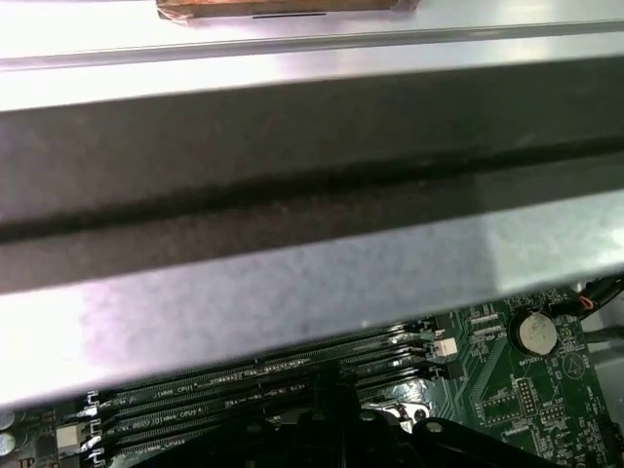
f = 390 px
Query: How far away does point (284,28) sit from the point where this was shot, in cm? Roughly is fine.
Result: Its depth is about 23 cm.
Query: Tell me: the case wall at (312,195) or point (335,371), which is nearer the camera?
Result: The case wall at (312,195) is the nearer one.
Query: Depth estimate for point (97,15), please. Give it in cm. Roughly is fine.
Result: 21 cm from the camera.
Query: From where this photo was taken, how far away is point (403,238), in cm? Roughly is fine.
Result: It's 3 cm away.
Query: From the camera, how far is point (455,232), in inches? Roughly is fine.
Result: It's 1 in away.
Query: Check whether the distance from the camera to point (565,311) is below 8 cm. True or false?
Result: false
